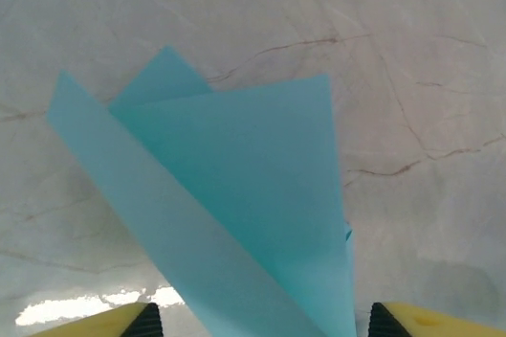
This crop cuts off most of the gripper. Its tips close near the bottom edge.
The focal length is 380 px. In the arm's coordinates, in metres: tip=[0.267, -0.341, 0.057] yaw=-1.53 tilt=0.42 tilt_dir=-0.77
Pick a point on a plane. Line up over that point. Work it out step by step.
Plane: pixel (248, 197)
Spot straight below the gripper: (264, 321)
Error right in the picture ≈ 0.003 m
Error up in the picture ≈ 0.026 m
Picture right, in the arm's axes = (cos(yaw), sin(yaw)) = (cos(-1.53), sin(-1.53)) = (0.041, -0.999)
Picture up, in the arm's axes = (-sin(yaw), cos(yaw)) = (0.999, 0.041)
Move = error right × picture right + error up × picture up = 0.003 × (0.041, -0.999) + 0.026 × (0.999, 0.041) = (0.026, -0.002) m
New position = tip + move = (0.267, -0.341) + (0.026, -0.002) = (0.293, -0.343) m
Distance to move = √(0.026² + (-0.002)²) = 0.026 m
Already lined up (within 0.02 m)? 0.026 ≥ 0.02, so no
